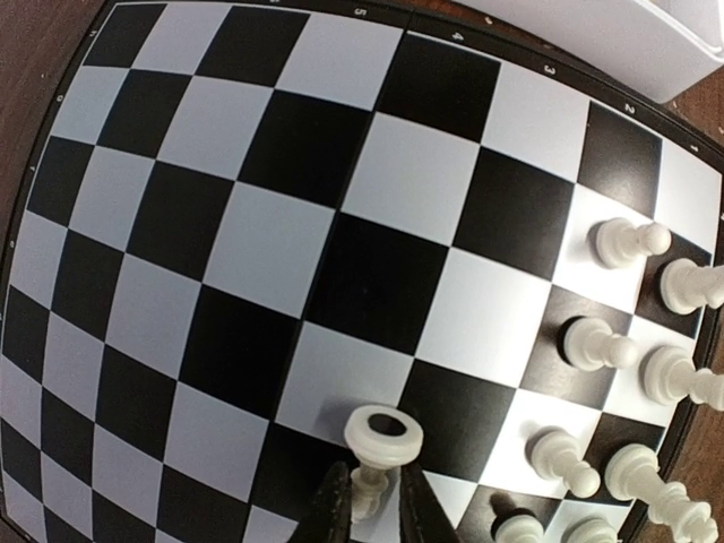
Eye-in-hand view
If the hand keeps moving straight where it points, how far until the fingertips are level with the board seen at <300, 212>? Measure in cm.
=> 3.9 cm
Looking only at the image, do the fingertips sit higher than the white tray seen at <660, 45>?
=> nope
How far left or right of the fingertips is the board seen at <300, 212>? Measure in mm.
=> left by 22 mm
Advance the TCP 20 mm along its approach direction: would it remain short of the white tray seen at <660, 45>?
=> yep
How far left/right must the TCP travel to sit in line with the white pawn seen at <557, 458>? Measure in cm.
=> right by 5.1 cm
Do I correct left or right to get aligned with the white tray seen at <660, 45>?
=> right
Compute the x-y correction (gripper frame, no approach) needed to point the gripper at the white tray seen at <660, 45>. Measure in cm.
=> right by 9.5 cm, then up by 12.4 cm
